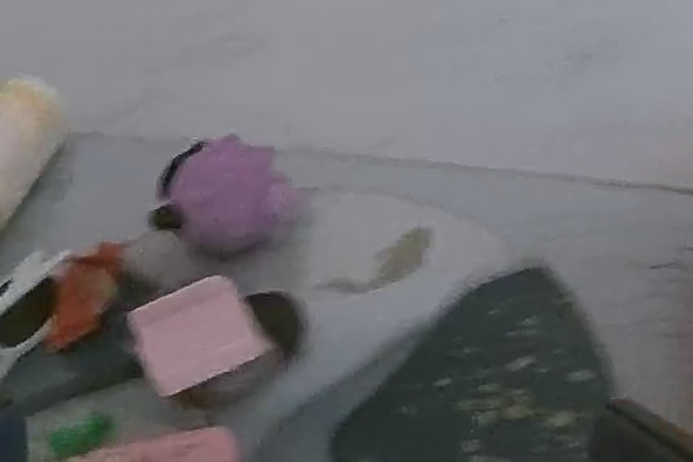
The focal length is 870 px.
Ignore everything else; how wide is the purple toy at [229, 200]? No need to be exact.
Close to 2 inches.
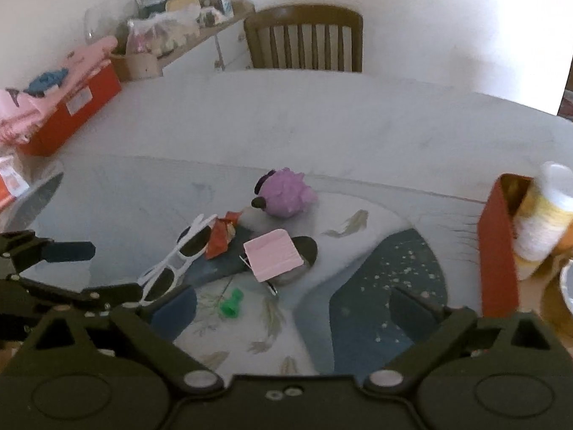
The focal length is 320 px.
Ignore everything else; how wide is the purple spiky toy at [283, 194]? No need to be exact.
Close to 2 inches.
